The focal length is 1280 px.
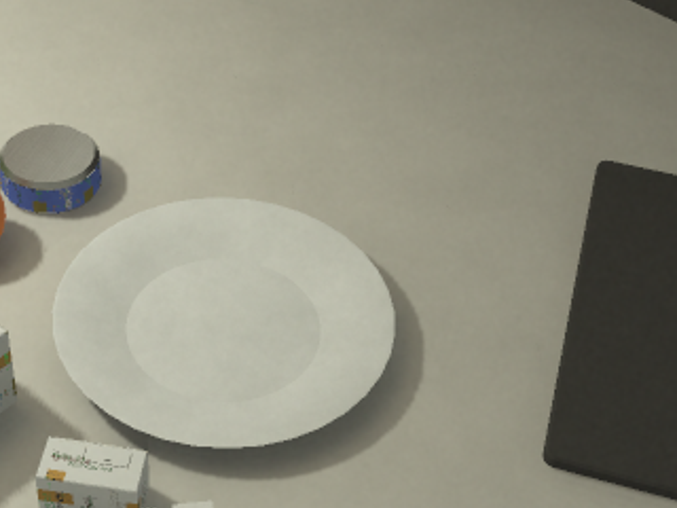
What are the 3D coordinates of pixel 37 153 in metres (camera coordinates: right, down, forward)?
(-0.253, -0.085, 1.061)

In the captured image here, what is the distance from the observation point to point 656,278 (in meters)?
1.05

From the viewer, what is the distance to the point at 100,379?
0.92 m

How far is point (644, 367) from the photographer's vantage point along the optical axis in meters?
0.98

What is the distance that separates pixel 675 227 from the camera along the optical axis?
1.09 meters

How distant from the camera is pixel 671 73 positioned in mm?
1277

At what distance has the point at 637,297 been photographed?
1030 millimetres

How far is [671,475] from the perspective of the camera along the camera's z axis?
2.971ft

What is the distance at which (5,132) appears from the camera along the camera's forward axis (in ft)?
3.71

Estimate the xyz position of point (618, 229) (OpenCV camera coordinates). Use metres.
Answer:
(0.231, -0.020, 1.087)

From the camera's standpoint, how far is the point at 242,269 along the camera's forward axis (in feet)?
3.37
